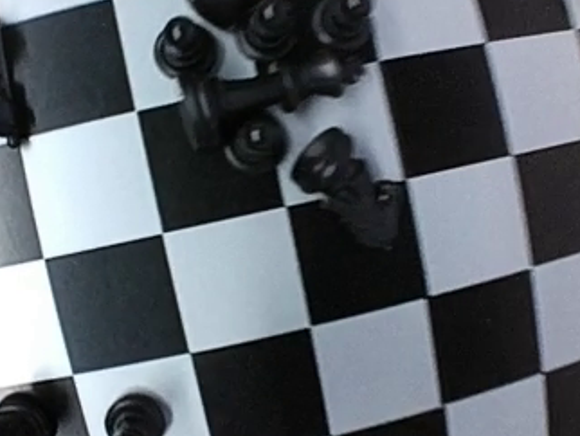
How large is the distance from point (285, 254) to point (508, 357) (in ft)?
0.233

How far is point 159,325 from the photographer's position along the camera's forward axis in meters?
0.153

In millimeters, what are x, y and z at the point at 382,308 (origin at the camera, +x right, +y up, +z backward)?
(24, -24, -160)

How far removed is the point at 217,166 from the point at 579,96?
4.18 inches

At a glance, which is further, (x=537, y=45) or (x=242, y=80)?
(x=537, y=45)

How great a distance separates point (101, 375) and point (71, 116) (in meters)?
0.068

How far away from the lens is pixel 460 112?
0.528 ft

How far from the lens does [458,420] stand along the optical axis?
16.5 centimetres

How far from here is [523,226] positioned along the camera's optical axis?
6.47 inches

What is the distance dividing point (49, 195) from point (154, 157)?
0.094 ft

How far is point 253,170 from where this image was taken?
14.9 centimetres

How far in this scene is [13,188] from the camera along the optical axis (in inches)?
5.78

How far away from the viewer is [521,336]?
16.6cm

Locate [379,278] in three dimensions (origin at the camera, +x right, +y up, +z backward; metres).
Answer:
(0.023, -0.016, -0.160)

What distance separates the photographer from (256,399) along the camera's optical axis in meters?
0.157

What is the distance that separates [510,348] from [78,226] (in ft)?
0.401

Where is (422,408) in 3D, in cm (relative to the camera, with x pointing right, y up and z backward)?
(3.7, -5.2, -16.3)

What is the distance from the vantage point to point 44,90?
14.7cm

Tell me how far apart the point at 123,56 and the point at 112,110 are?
0.014m

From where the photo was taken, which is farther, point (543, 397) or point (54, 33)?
point (543, 397)

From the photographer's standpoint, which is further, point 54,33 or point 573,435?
point 573,435
